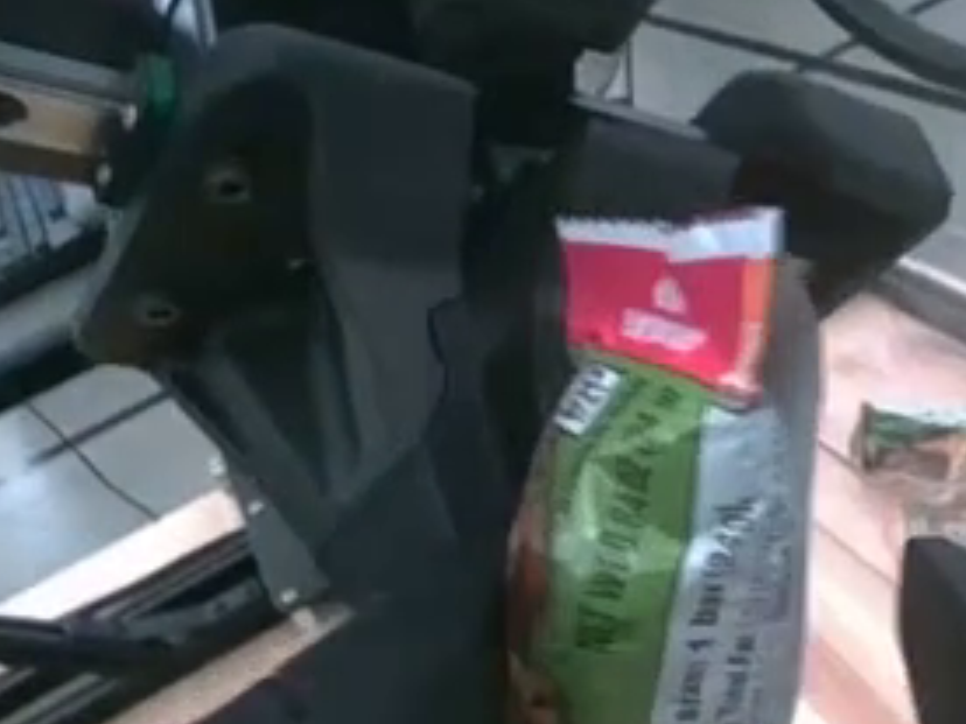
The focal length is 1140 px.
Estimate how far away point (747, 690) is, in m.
0.096
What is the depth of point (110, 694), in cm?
64.6
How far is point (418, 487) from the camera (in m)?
0.125
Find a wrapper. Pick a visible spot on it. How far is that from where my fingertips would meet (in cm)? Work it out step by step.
Where the fingertips would meet: pixel (710, 578), depth: about 10.9 cm
Wrapper: pixel (652, 610), depth: about 9.2 cm
Forward = object depth - fingertip depth = 9.2 - 10.9 = -1.7 cm
Right of the fingertips: about -0.6 cm
Down from the fingertips: about 0.0 cm
Distance = sqrt(forward^2 + right^2 + down^2) = sqrt((-1.7)^2 + (-0.6)^2 + 0.0^2) = 1.8 cm
